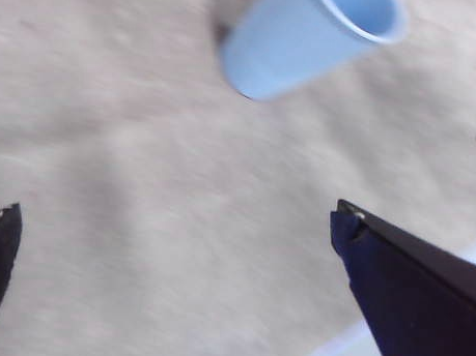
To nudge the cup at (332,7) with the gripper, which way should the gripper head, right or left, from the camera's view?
Right
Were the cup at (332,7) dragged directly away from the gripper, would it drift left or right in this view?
Right
